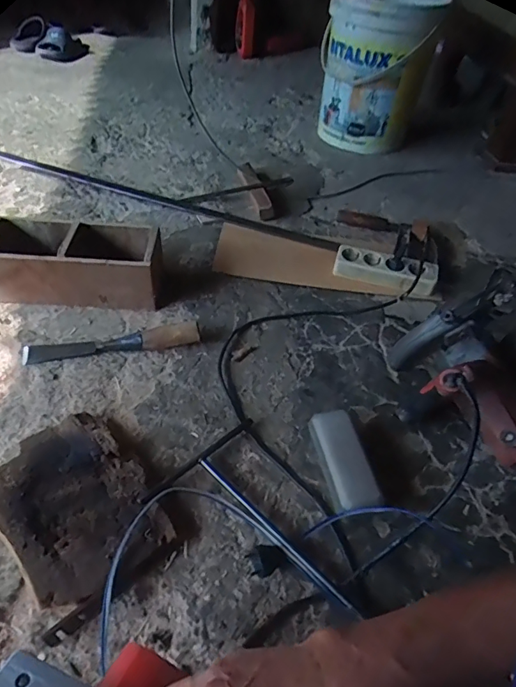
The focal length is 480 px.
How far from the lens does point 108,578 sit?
0.516 metres

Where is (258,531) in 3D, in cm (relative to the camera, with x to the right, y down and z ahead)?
(0.1, 23.2, 58.7)

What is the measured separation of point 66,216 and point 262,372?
0.624m

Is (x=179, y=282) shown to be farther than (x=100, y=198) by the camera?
No

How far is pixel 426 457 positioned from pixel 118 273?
56.8 cm

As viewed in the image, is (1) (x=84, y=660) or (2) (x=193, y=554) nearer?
(1) (x=84, y=660)

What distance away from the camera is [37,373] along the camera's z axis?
0.749m

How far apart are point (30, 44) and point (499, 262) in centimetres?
180.9

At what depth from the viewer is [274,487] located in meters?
0.640

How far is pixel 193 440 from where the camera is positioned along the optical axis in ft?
2.240

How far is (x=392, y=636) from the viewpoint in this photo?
31.1 centimetres

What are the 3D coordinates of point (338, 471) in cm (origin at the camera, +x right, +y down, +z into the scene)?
(10.4, 16.7, 62.3)

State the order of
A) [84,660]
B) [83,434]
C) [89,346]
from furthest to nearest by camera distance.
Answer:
1. [89,346]
2. [83,434]
3. [84,660]

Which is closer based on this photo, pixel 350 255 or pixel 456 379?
pixel 456 379

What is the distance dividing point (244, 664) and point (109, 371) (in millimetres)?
532

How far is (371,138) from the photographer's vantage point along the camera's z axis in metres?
1.394

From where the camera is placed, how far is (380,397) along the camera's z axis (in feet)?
2.535

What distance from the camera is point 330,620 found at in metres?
0.530

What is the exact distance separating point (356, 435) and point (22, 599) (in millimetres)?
453

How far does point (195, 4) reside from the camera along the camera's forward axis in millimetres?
1881

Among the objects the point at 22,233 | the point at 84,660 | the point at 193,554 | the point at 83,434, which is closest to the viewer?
the point at 84,660

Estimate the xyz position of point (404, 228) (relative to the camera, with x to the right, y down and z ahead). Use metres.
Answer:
(0.332, -0.261, 1.116)

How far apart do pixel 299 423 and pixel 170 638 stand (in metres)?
0.331
